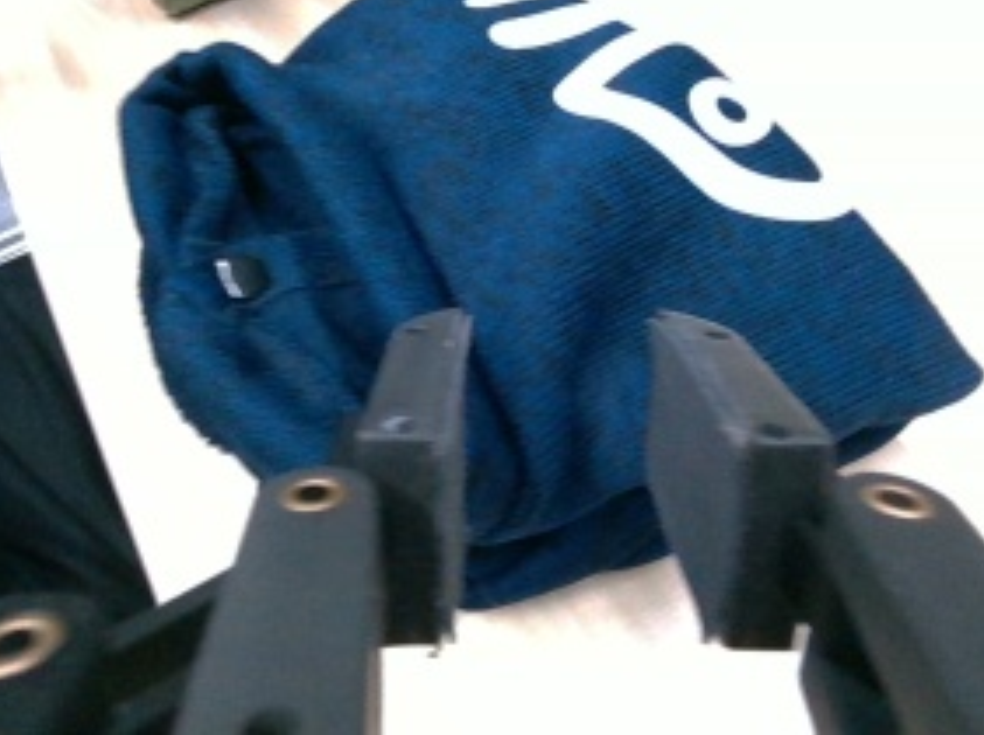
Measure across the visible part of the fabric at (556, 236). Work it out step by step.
Real size ~ 14.8 cm
Edges: (192, 419), (777, 126)
Size in the image = sqrt((777 - 192)**2 + (419 - 126)**2) = 654 px
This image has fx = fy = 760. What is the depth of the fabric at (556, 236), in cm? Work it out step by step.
Depth = focal length * real size / size in the image = 760 * 14.8 / 654 = 17.2 cm
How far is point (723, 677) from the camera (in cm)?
16.3
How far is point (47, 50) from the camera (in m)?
0.343
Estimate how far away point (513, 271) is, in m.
0.156
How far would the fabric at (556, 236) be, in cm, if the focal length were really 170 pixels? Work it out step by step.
Depth = focal length * real size / size in the image = 170 * 14.8 / 654 = 3.8 cm
